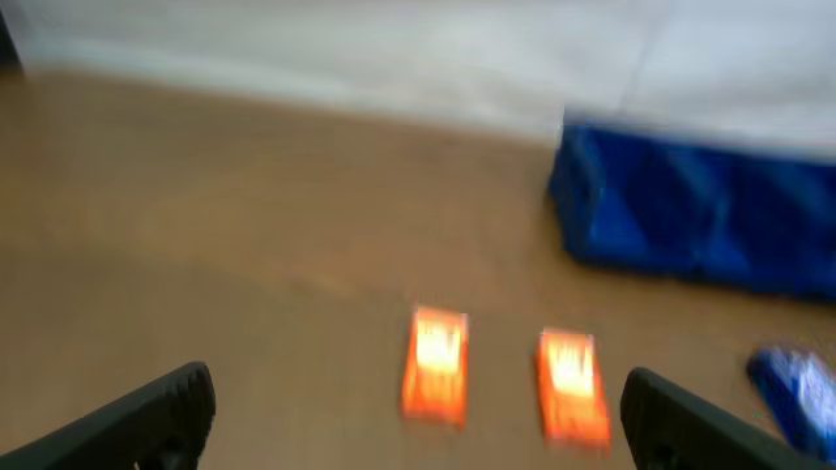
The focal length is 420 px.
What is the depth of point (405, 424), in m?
0.24
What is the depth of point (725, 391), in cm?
28.6
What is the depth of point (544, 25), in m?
0.49
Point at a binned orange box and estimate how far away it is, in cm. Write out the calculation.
Position in the image: (436, 358)
Endpoints: (406, 362), (466, 368)
Span in pixels = √((466 − 406)² + (368 − 362)²) = 60 px
Real span ≈ 3.7 cm
Distance from the camera = focal length × real span ÷ span in pixels = 420 × 3.7 ÷ 60 = 25.9 cm
